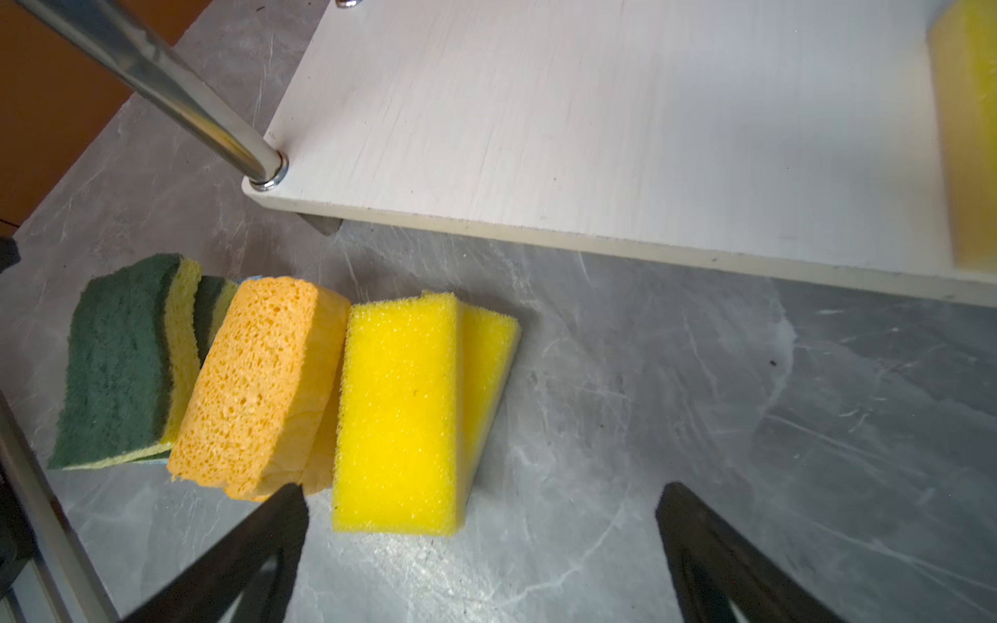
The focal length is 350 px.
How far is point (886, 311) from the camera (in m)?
0.186
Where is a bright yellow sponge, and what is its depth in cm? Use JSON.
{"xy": [400, 487], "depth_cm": 17.5}
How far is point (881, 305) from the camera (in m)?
0.187
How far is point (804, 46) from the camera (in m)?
0.173
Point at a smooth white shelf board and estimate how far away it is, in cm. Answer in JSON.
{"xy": [708, 133], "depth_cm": 17.1}
